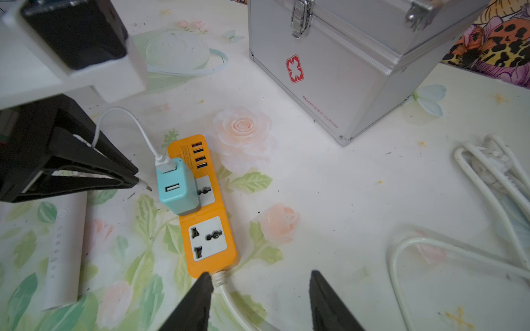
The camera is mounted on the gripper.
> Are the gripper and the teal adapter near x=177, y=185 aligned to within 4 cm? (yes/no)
no
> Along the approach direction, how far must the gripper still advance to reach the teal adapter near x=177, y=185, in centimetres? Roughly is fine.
9 cm
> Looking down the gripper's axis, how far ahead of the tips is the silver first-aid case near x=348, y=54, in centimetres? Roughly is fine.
17 cm
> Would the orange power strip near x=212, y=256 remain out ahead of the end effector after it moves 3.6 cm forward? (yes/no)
yes
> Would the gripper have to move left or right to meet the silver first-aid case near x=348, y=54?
right
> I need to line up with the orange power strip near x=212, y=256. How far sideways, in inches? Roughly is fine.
2 in left
